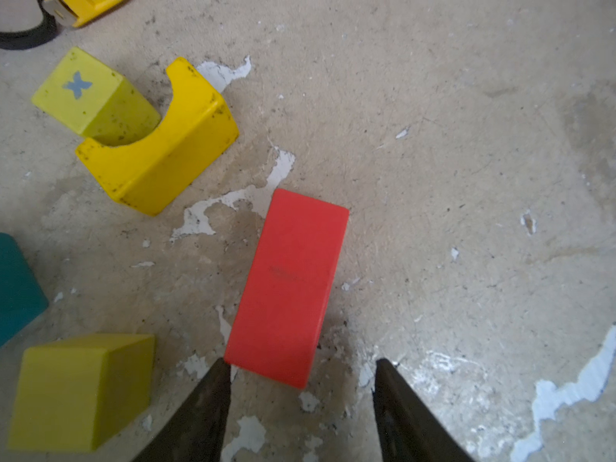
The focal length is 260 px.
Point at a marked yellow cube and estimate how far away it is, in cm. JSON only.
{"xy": [90, 95], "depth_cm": 10.6}
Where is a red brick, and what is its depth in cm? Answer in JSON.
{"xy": [288, 286], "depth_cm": 9.1}
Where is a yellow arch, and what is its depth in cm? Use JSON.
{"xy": [162, 160], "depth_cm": 10.3}
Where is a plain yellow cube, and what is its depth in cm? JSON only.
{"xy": [77, 392], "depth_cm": 8.6}
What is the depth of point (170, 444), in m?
0.059
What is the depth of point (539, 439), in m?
0.106
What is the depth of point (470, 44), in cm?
13.9
